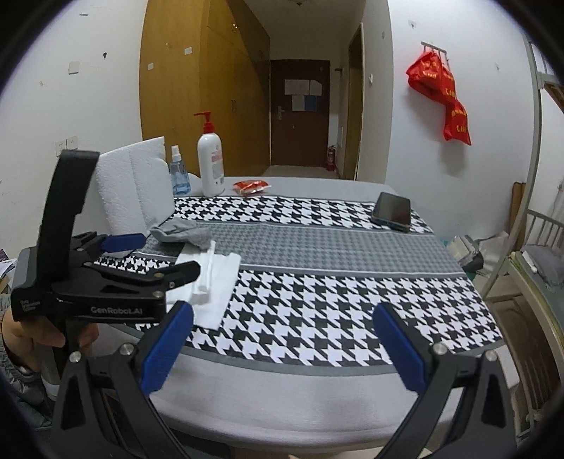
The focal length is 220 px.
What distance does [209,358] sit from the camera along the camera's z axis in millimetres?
158

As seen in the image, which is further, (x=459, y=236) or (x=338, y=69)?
(x=338, y=69)

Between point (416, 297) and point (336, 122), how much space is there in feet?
12.62

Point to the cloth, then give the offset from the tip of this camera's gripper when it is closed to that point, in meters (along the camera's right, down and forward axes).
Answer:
[215,282], offset (-0.078, 0.012, 0.107)

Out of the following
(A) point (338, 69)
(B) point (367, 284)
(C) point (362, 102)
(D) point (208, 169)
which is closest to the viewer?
(B) point (367, 284)

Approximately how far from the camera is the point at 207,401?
4.88 inches

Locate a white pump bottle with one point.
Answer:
(210,166)

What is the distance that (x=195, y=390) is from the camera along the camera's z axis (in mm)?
131

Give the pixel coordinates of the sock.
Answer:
(182, 231)

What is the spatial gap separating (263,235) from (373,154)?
152.6 cm

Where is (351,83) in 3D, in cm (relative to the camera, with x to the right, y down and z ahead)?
(86.2, -195.2, 207.0)

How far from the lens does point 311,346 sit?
172 millimetres

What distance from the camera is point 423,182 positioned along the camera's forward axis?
1.19 metres

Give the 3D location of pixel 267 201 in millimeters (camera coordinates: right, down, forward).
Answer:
(-30, -81, 443)

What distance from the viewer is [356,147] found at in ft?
8.22

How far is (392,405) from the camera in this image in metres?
0.11

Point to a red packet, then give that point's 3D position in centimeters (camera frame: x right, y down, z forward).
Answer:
(251, 185), at (-6.8, -12.0, 46.4)

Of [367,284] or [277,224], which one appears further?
[277,224]

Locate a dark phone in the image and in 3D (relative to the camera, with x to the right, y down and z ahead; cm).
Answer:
(392,211), at (21.4, -5.7, 38.0)

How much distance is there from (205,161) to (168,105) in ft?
4.43

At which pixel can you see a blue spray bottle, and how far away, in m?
(180, 177), 0.490 m

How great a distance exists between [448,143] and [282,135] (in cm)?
305.1

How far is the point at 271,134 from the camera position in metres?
3.59
